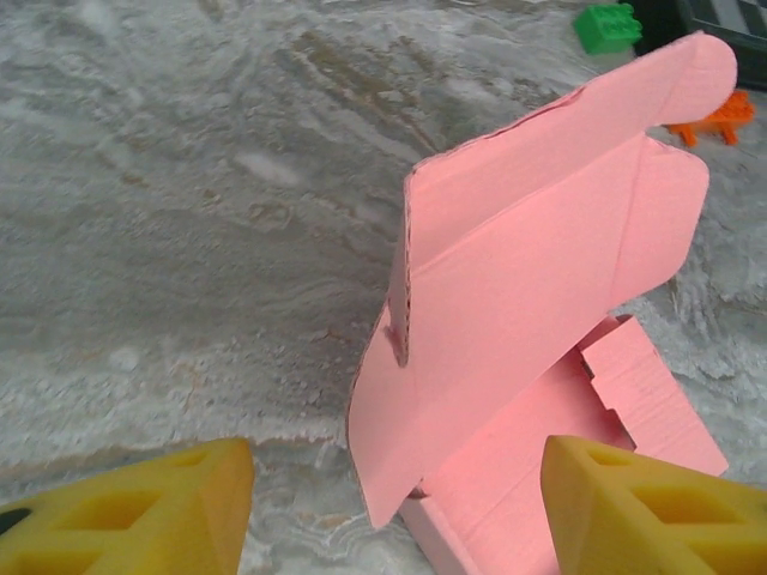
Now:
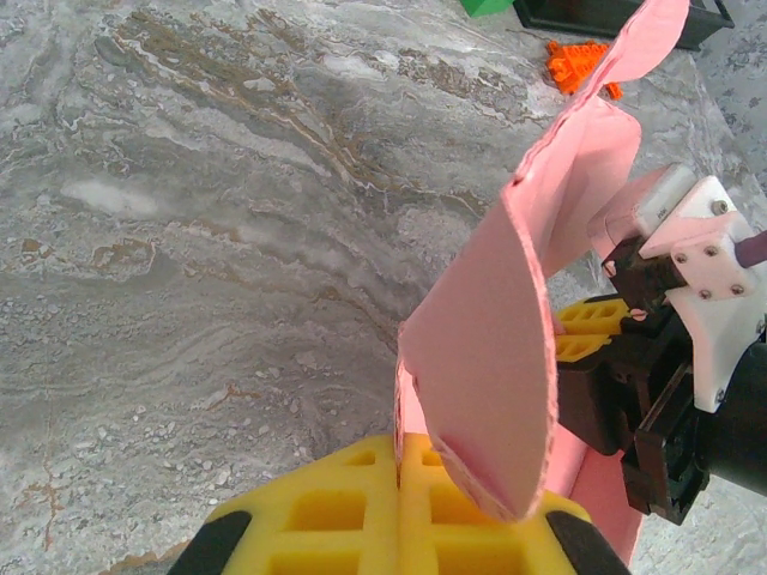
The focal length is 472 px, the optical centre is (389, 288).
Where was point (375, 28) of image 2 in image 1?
[496, 58]
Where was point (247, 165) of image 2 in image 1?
[371, 159]
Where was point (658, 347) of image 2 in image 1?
moved
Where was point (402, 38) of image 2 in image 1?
[519, 69]
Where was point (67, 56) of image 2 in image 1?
[254, 61]
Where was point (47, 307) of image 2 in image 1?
[212, 240]
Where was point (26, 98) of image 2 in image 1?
[223, 89]
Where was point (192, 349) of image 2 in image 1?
[306, 293]
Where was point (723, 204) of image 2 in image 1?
moved
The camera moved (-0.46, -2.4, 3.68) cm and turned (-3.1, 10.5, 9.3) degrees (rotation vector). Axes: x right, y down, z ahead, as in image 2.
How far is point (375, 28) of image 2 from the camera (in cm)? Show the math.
Match in image 1: (496, 58)
Lens distortion: small
Without the rotation = (496, 58) rotated by (3.1, -10.5, -9.3) degrees = (369, 22)
Shift in x = 369 - 375 = -6 px, too small to triangulate
Depth by eye ≈ 29.9 cm
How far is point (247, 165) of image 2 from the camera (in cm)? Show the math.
Match in image 1: (371, 159)
Lens distortion: small
Without the rotation = (371, 159) rotated by (3.1, -10.5, -9.3) degrees = (258, 139)
Shift in y = 139 - 165 = -26 px
Pixels from centre = 139 - 288 = -149 px
Depth = (focal length × move down - pixels from centre × move ahead) / shift = (472 × (-2.4) - (-149) × 3.68) / (-26) = (-1132.8 - (-548.32)) / (-26) = -584.48 / (-26) = 22.5 cm
